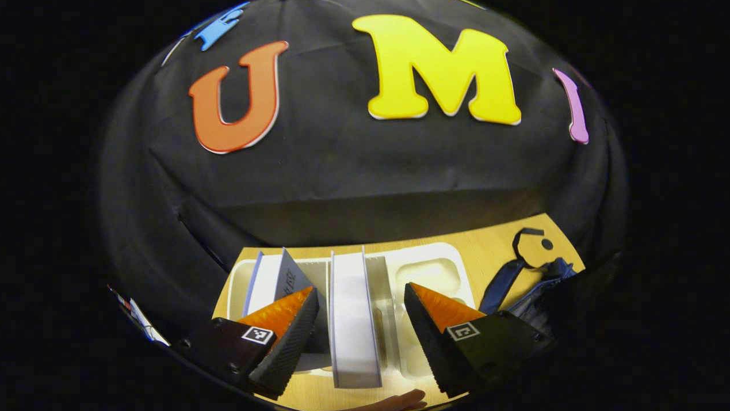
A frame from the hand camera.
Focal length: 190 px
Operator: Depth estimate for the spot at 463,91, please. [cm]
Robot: It's 25.8 cm away.
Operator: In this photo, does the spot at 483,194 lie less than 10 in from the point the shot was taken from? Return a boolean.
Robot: False
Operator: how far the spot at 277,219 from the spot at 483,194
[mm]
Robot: Estimated: 521 mm.
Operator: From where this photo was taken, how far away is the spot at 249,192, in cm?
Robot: 38.2 cm, roughly.
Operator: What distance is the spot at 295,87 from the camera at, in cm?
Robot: Somewhere near 26.5 cm.
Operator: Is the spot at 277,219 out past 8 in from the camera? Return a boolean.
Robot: True
